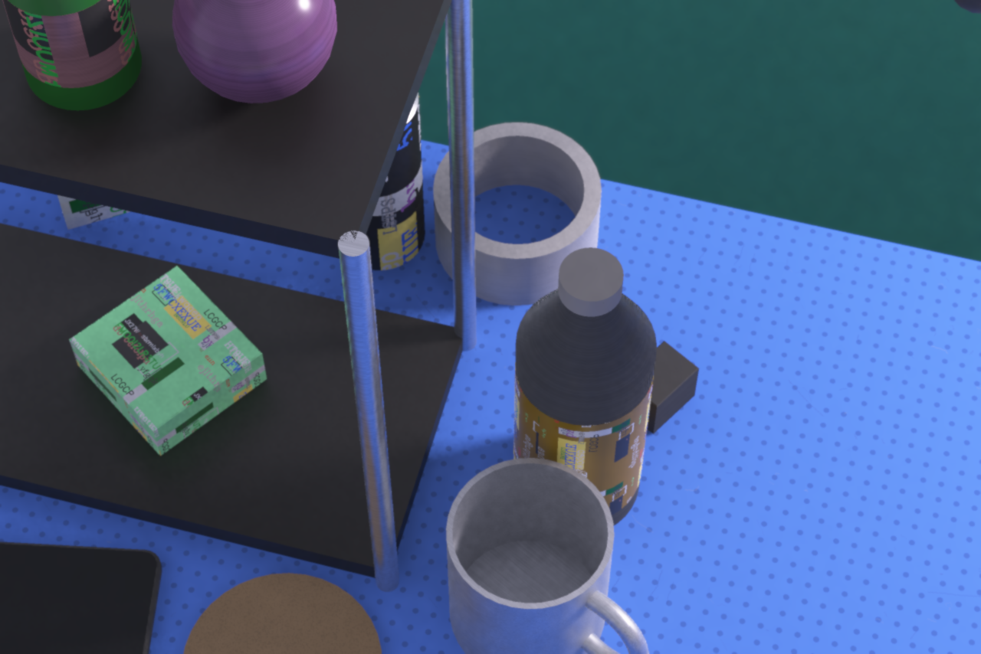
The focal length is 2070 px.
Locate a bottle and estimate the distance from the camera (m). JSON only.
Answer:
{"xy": [586, 378], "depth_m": 0.980}

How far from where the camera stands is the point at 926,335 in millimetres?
1174

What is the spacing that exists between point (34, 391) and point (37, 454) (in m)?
0.040

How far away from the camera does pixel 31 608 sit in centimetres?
107.5

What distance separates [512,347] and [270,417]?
14.3 cm

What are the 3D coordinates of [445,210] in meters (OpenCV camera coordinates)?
(-0.025, -0.066, 1.161)

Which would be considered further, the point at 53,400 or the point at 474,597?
the point at 53,400

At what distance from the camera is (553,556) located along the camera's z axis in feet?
3.594

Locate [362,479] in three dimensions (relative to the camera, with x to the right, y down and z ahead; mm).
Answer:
(-68, 82, 1109)

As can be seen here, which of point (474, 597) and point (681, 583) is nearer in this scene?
point (474, 597)

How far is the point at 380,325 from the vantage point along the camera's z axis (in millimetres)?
1161

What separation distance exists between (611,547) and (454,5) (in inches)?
10.78

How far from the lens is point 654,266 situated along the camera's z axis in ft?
3.933

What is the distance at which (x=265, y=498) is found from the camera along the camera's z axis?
1103mm

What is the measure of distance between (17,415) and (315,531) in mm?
181

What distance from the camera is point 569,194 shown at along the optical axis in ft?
3.971

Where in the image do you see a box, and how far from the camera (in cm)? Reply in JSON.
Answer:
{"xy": [168, 360], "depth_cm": 111.6}

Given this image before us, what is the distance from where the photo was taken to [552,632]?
3.320 ft
